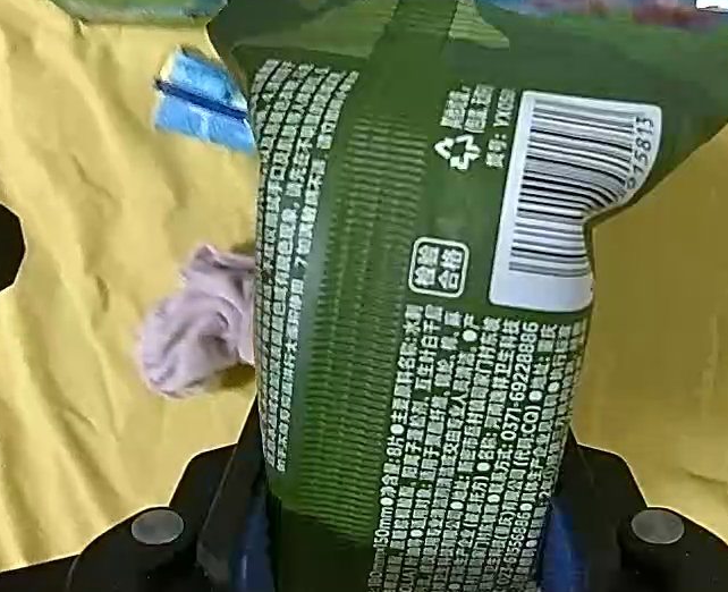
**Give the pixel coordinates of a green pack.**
(442, 306)

